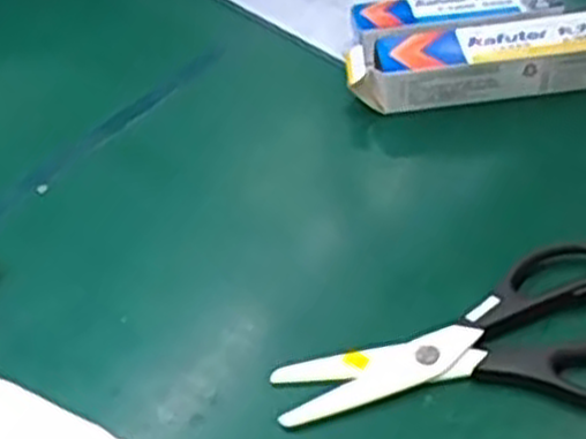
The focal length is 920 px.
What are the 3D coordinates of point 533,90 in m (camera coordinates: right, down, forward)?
(0.159, -0.086, 0.595)

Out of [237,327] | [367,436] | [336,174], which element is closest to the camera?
[367,436]

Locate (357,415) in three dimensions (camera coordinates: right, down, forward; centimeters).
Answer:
(2.9, 8.9, 42.3)

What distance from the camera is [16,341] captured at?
491 mm

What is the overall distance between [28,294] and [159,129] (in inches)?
6.08

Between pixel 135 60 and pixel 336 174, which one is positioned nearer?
pixel 336 174

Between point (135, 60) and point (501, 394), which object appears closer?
point (501, 394)

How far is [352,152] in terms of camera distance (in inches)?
22.76

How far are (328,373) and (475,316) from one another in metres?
0.078

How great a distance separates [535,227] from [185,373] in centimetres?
21.0

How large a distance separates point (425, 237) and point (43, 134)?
27.7 cm

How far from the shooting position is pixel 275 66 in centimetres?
66.0

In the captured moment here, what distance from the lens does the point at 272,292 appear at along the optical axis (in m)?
0.494

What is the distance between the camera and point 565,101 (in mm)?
597

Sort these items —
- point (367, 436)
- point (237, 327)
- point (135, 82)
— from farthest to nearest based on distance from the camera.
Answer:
point (135, 82) → point (237, 327) → point (367, 436)

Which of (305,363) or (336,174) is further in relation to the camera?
(336,174)

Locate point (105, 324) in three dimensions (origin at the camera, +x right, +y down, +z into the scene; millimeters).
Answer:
(-96, 54, 493)

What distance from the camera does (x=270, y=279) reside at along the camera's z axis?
502 mm

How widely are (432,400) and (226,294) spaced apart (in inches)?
5.17

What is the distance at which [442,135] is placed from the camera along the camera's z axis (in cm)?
58.0

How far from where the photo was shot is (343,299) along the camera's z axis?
1.589ft

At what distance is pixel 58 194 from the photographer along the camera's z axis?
579mm

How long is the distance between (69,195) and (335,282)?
0.184 metres
